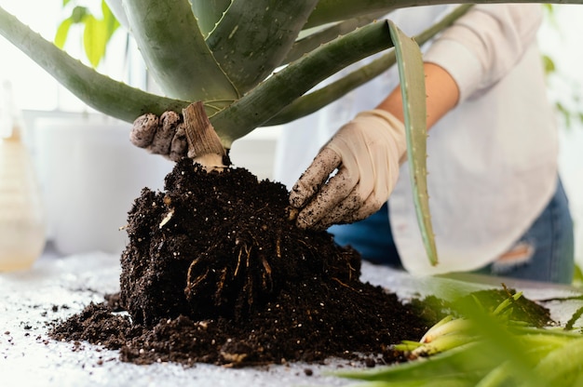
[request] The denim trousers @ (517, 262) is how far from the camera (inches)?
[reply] Maybe 50.9 inches.
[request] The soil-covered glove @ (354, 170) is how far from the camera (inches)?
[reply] Maybe 34.0 inches.
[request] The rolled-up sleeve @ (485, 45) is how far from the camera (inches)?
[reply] Maybe 43.7 inches.
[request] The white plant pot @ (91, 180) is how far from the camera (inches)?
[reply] Maybe 54.0 inches.
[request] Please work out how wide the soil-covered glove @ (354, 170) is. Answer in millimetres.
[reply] That'd be about 83 millimetres.
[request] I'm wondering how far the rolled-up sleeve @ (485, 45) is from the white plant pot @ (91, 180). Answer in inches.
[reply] About 25.6 inches.
